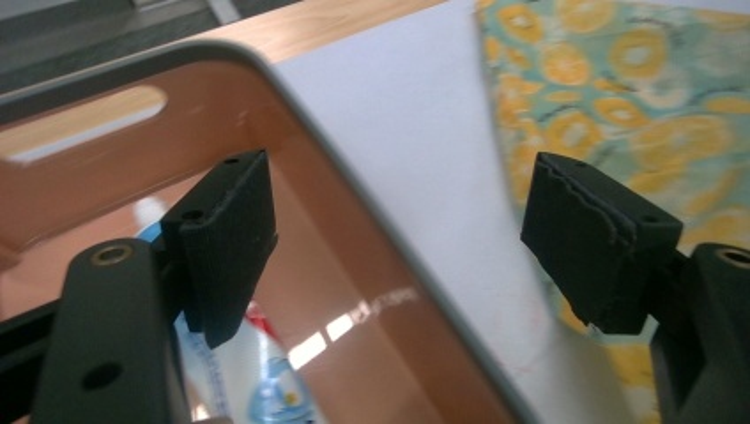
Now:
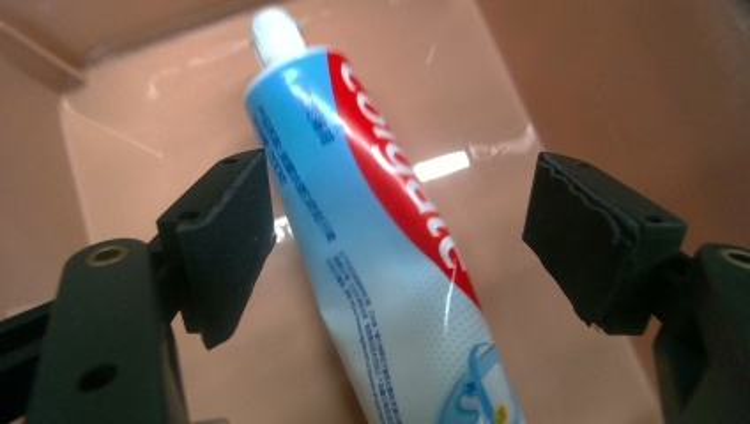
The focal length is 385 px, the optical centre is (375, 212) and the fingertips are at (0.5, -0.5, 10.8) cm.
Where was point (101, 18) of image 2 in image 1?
[37, 219]
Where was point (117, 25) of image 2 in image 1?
[48, 222]
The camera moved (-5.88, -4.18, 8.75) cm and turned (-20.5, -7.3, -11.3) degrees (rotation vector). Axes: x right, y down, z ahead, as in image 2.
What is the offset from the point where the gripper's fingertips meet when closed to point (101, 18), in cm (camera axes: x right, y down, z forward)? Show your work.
Match in image 1: (37, 219)
Lens distortion: small
Without the rotation = (37, 219) rotated by (20.5, 7.3, 11.3) degrees = (110, 20)
Parallax in x = 110 - 101 = 9 px, too small to triangulate
Estimated depth: about 14.2 cm
Right of the camera = (x - centre x) * depth / focal length = (101 - 375) * 14.2 / 385 = -10.1 cm
Down from the camera = (y - centre y) * depth / focal length = (18 - 212) * 14.2 / 385 = -7.2 cm
From the fingertips = (right, down, depth) - fingertips = (-10.1, -7.2, 14.2) - (0.5, -0.5, 10.8) = (-10.6, -6.7, 3.4) cm
If I closed now, would that point be between the fingertips? no
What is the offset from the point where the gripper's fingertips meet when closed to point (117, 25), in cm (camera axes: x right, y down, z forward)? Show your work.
Match in image 1: (48, 222)
Lens distortion: small
Without the rotation = (48, 222) rotated by (20.5, 7.3, 11.3) degrees = (120, 25)
Parallax in x = 120 - 117 = 3 px, too small to triangulate
Estimated depth: about 14.6 cm
Right of the camera: about -9.9 cm
Down from the camera: about -7.2 cm
From the fingertips = (right, down, depth) - fingertips = (-9.9, -7.2, 14.6) - (0.5, -0.5, 10.8) = (-10.4, -6.7, 3.8) cm
If I closed now, would that point be between the fingertips? no
